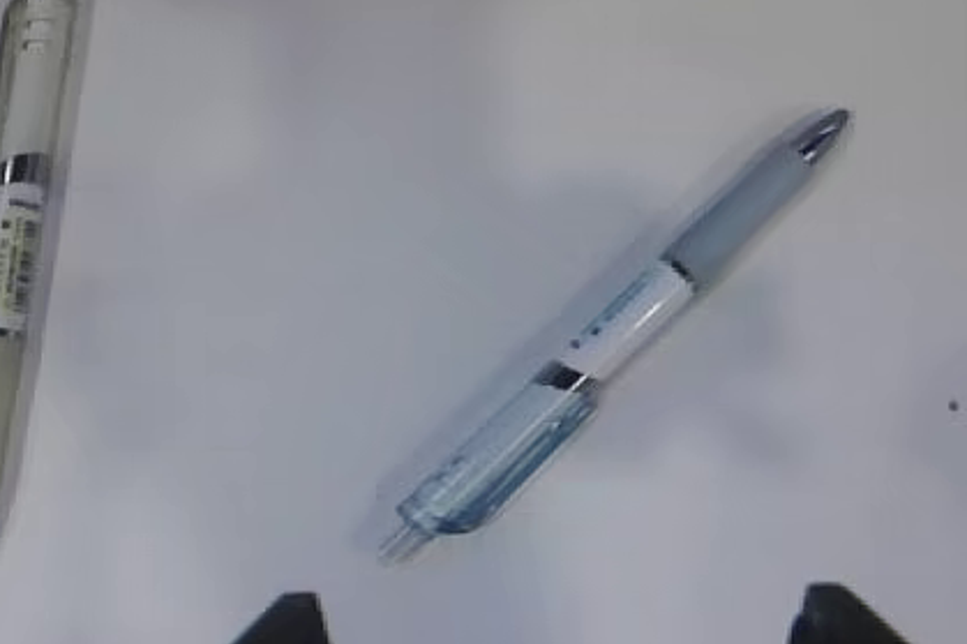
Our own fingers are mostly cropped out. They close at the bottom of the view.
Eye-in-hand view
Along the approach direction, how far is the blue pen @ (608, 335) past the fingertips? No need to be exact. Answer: 13 centimeters
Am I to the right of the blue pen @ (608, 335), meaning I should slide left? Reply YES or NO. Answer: NO
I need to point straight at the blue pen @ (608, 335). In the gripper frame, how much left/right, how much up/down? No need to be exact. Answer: 1 centimeter to the right; 2 centimeters down
